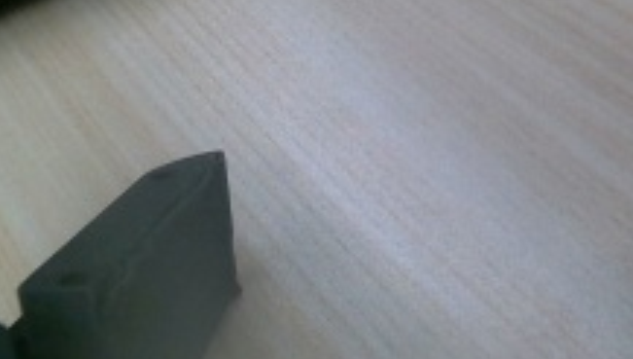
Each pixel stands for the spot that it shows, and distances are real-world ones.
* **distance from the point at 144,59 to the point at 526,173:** 7.8 centimetres
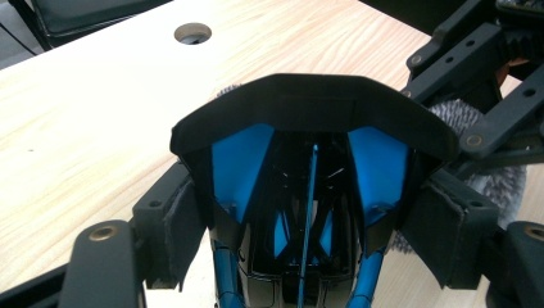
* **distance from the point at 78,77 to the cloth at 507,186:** 38.3 centimetres
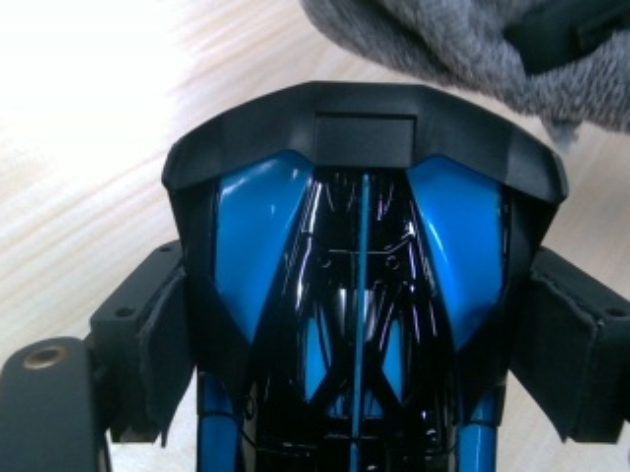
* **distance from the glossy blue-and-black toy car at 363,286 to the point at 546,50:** 11.2 centimetres
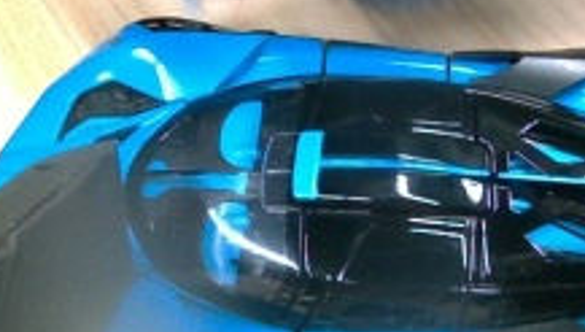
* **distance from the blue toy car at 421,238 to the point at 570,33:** 8.3 centimetres
